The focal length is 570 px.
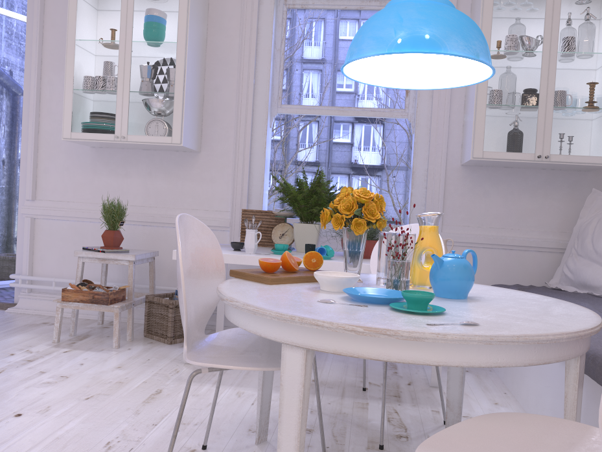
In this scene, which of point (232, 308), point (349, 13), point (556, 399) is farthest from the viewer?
point (349, 13)

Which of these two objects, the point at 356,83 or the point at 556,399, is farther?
the point at 356,83

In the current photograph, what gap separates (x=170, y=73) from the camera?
12.0ft

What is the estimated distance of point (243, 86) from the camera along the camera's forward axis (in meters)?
4.01

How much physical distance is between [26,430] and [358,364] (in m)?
1.80

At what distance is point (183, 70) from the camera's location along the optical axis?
3.66 meters

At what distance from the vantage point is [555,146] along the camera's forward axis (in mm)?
3389

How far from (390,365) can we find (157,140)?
6.61 ft

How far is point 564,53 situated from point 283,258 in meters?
2.39

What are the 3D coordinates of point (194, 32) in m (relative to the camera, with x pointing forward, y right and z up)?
(3.78, -0.70, 1.27)

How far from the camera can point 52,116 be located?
13.8ft

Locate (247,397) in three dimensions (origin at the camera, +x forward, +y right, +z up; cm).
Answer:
(264, -25, -79)

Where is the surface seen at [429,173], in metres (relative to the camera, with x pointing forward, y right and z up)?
(3.87, 0.87, 0.35)

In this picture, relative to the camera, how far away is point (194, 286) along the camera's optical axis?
1.86 metres

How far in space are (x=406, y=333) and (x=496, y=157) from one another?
246 cm

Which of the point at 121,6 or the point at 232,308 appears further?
the point at 121,6

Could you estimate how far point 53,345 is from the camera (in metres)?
3.35

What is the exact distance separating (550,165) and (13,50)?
4.50 meters

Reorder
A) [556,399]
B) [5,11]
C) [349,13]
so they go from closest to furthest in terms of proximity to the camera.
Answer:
[556,399] < [349,13] < [5,11]

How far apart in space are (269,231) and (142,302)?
0.94 metres

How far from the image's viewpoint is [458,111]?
3836 millimetres

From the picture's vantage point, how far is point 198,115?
13.0 ft

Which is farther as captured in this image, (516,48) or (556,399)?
(516,48)
